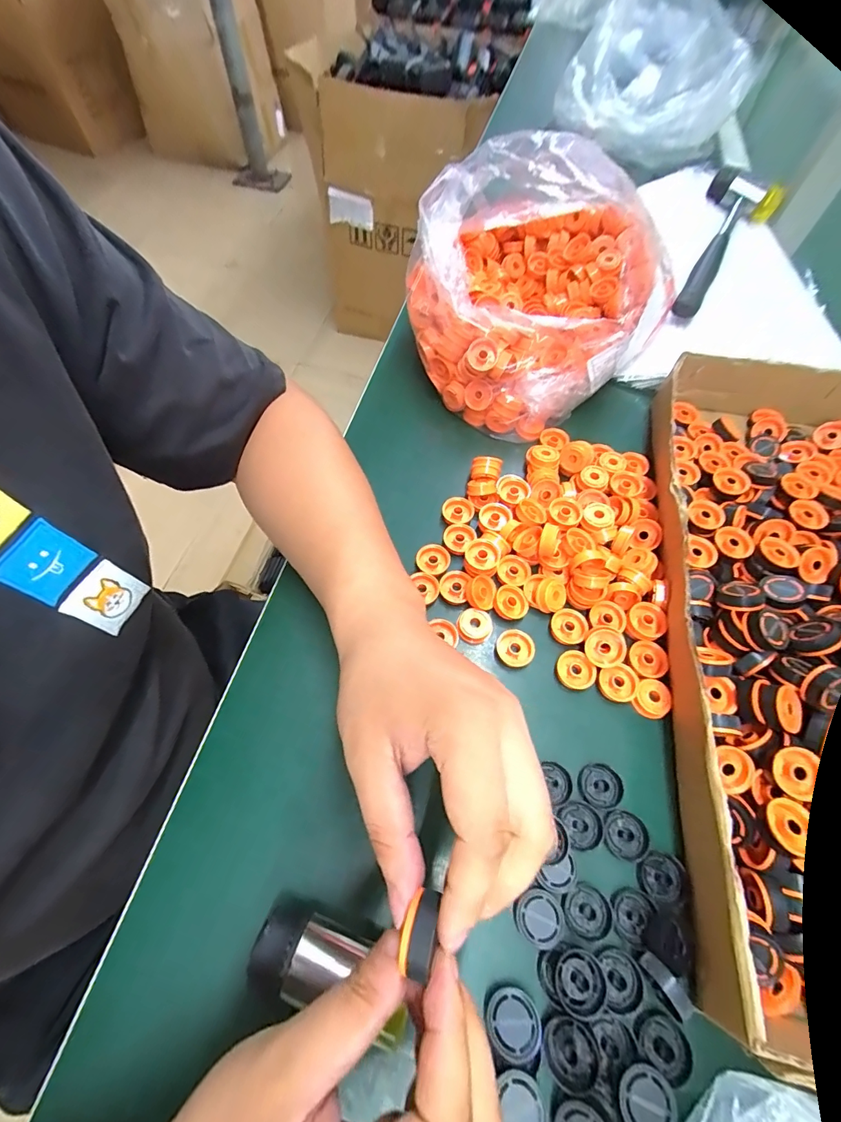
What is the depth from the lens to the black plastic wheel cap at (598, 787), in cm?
26.5
